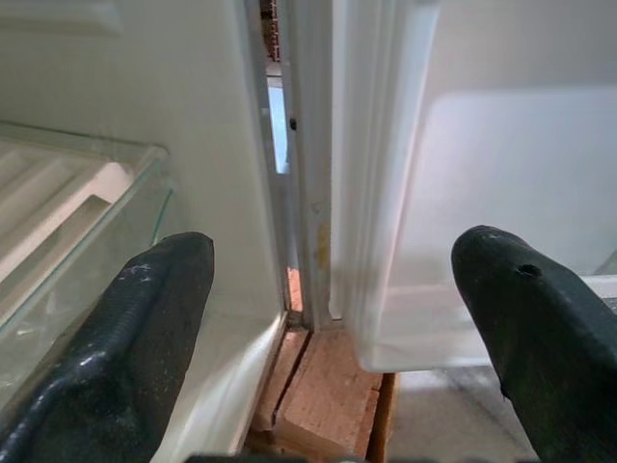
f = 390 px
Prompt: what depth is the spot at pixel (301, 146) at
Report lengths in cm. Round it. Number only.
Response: 29

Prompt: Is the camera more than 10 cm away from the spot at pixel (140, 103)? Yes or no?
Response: yes

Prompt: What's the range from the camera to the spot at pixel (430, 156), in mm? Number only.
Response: 310

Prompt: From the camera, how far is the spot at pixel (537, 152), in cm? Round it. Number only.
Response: 32

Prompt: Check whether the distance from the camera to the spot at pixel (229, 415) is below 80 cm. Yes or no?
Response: yes

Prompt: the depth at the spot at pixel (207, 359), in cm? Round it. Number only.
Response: 42

